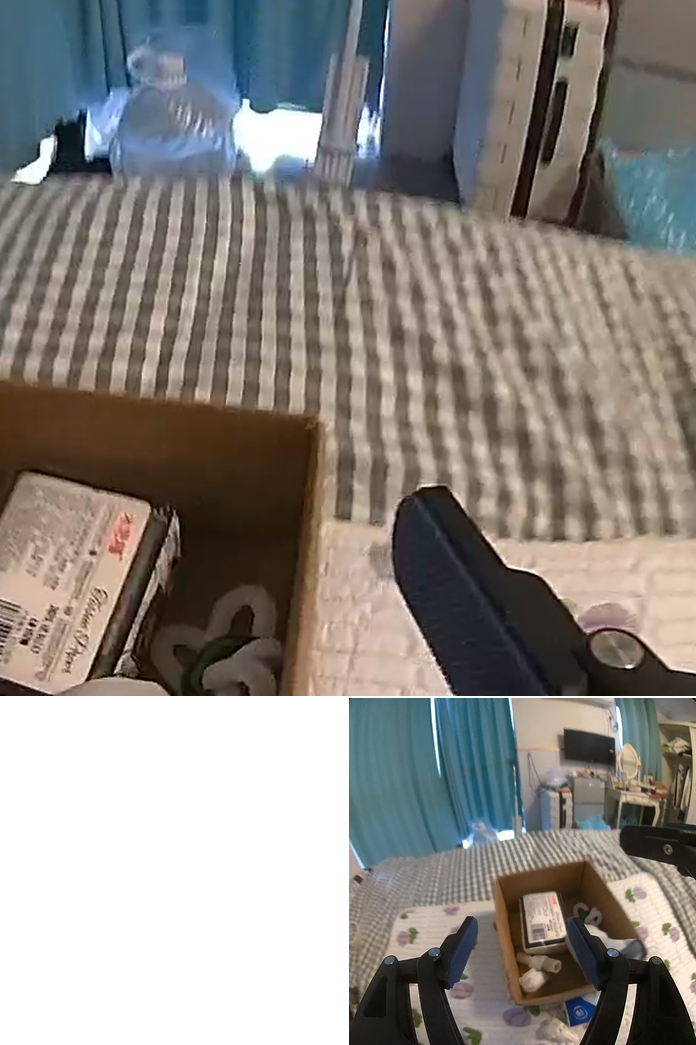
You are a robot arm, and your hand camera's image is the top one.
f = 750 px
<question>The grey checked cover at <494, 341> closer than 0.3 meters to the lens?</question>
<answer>no</answer>
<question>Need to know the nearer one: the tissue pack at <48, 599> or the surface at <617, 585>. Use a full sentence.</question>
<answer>The nearer to the camera, of the tissue pack at <48, 599> and the surface at <617, 585>, is the tissue pack at <48, 599>.</answer>
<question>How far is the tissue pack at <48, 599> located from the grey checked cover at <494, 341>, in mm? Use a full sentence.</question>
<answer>Measured point to point, the tissue pack at <48, 599> and the grey checked cover at <494, 341> are 315 millimeters apart.</answer>
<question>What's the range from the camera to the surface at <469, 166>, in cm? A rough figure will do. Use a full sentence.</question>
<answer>Seen from the camera, the surface at <469, 166> lies at a depth of 182 centimeters.</answer>
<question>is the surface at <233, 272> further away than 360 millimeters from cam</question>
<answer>yes</answer>
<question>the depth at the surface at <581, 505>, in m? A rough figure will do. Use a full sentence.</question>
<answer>The z-distance from the camera to the surface at <581, 505> is 0.41 meters.</answer>
